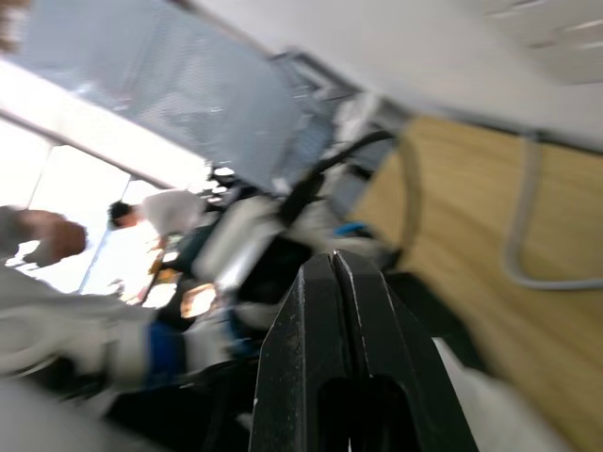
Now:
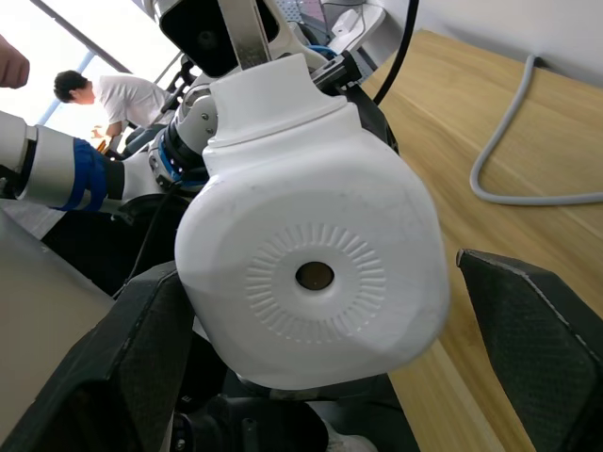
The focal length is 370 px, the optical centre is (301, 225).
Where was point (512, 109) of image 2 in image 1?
[528, 189]
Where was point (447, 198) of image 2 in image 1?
[490, 288]
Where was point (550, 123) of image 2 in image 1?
[570, 199]
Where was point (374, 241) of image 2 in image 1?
out of view
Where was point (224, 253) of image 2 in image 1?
out of view
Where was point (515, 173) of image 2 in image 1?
[551, 256]
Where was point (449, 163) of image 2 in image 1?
[483, 250]
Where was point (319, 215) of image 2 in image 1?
out of view
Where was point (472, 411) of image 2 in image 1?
out of view
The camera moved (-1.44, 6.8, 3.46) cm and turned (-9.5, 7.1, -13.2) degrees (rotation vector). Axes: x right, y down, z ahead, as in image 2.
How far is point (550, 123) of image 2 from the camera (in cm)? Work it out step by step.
Match in image 1: (570, 199)
Lens distortion: small
Without the rotation = (570, 199) rotated by (9.5, -7.1, 13.2) degrees = (514, 195)
Disparity in y = 195 - 123 = 72 px
Pixels from centre = 195 - 225 = -30 px
Depth = (focal length * move down - pixels from centre * move ahead) / disparity = (370 * 6.8 - (-30) * 3.46) / 72 = (2516 - (-103.8)) / 72 = 2619.8 / 72 = 36.4 cm
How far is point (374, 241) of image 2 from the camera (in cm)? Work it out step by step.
Match in image 1: out of view, so can't triangulate
Estimated depth ≈ 7.6 cm
